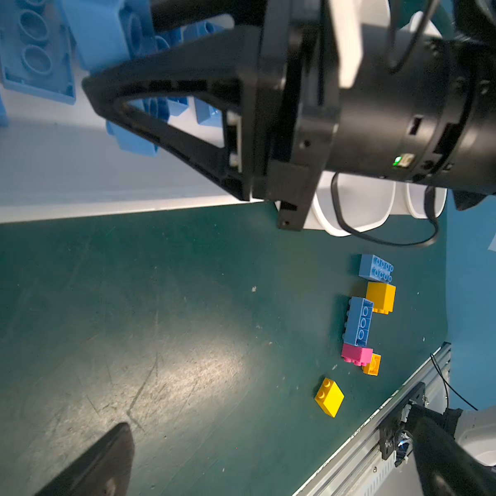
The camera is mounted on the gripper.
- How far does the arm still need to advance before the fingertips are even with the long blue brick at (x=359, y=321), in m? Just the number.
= 0.255
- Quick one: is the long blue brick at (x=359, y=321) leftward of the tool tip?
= nope
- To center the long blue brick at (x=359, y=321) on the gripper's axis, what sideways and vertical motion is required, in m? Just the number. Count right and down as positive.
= [0.126, 0.151]
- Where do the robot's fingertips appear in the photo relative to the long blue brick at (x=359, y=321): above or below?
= below
